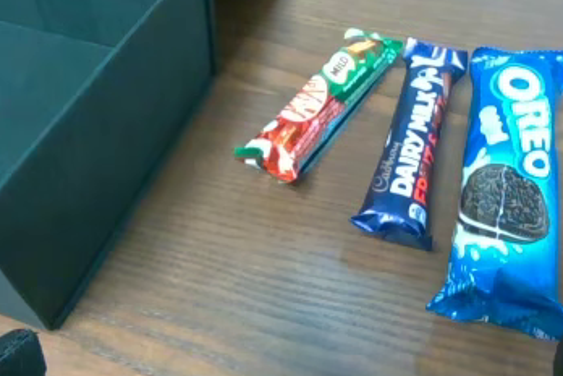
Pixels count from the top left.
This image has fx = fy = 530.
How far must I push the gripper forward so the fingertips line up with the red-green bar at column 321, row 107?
For the fingertips to be even with the red-green bar at column 321, row 107, the arm must advance 197 mm.
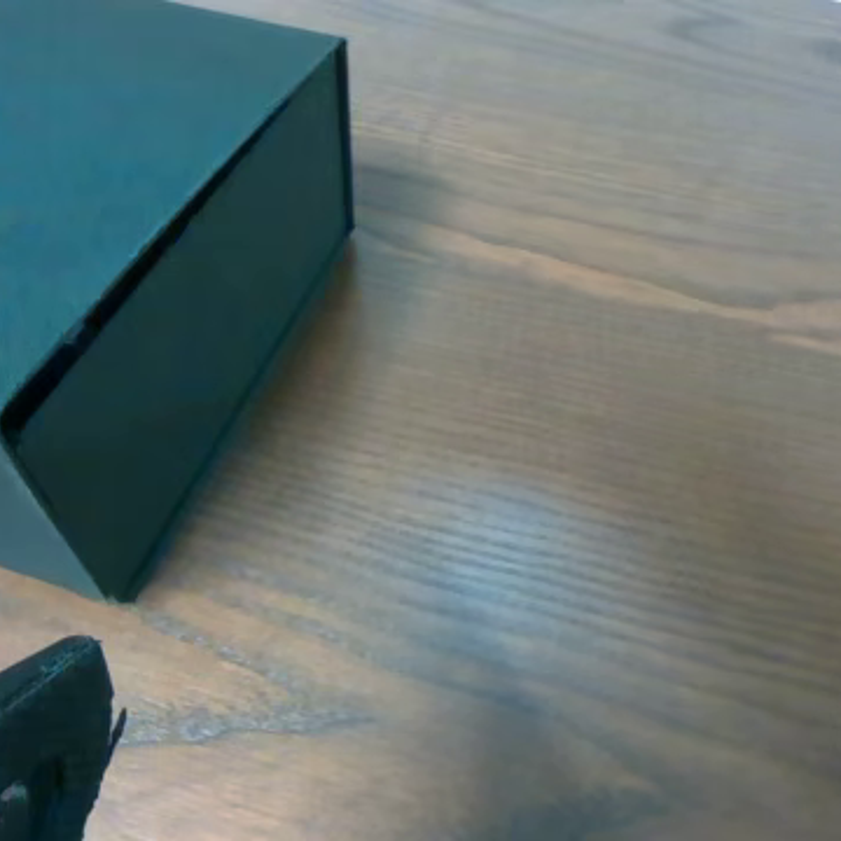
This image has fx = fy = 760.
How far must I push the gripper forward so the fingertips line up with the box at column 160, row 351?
For the fingertips to be even with the box at column 160, row 351, the arm must advance 112 mm.
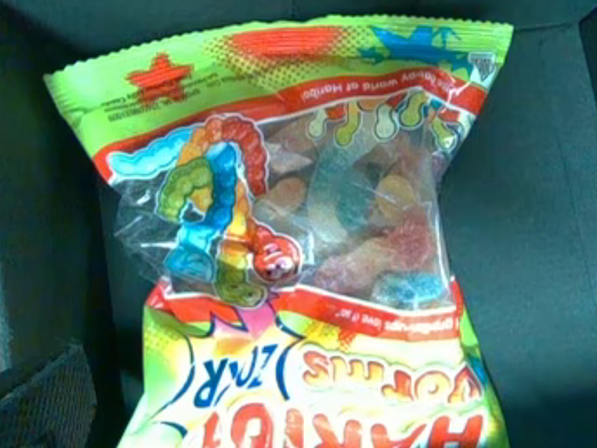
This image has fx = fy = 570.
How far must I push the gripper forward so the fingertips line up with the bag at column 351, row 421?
For the fingertips to be even with the bag at column 351, row 421, the arm must advance 44 mm.
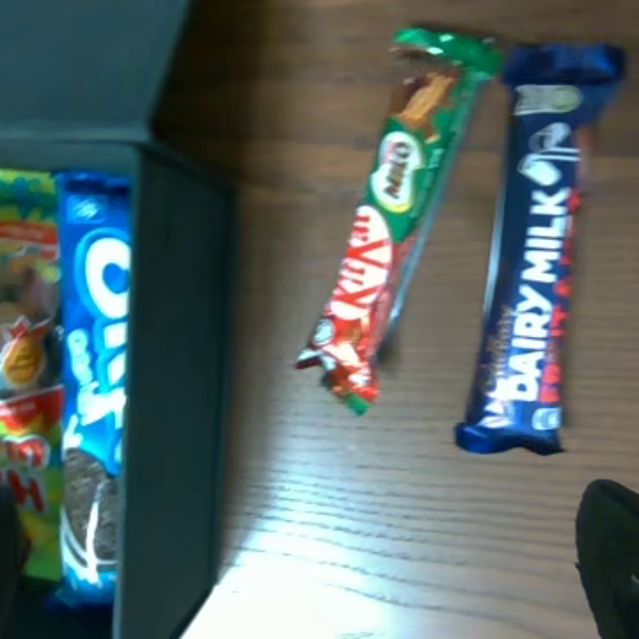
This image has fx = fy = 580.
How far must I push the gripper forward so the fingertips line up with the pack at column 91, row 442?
For the fingertips to be even with the pack at column 91, row 442, the arm must advance 111 mm.
